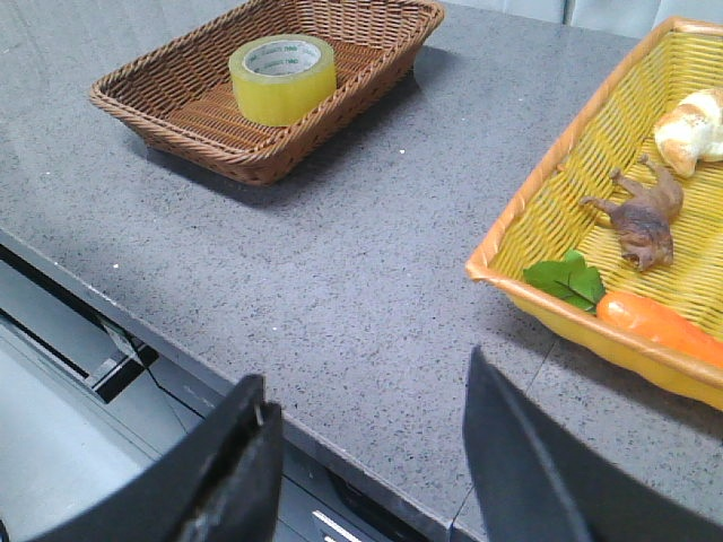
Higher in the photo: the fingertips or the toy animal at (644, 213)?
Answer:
the toy animal at (644, 213)
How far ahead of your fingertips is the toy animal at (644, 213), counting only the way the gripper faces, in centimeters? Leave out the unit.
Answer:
29.9
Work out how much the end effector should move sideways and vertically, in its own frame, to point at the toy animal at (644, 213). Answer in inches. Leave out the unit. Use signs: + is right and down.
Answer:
(8.0, 1.7)
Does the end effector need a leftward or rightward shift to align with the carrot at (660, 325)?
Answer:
right
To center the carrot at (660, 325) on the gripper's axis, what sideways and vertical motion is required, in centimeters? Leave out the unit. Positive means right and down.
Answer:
(17.8, 8.7)
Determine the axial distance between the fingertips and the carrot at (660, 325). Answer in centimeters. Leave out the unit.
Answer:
20.7
